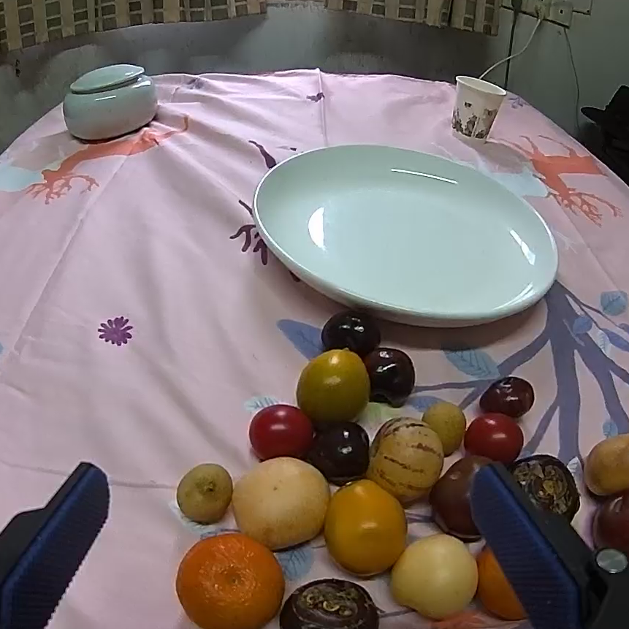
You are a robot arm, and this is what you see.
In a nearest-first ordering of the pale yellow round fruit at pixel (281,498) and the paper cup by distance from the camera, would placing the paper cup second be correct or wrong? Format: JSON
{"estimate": "correct"}

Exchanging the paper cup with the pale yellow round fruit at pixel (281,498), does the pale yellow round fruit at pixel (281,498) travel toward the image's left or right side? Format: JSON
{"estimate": "right"}

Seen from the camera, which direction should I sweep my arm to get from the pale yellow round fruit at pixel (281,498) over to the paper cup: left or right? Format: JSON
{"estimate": "right"}

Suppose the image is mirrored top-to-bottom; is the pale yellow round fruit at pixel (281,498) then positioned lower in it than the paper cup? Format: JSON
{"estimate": "no"}

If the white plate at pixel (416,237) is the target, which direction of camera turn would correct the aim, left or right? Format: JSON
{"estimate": "right"}

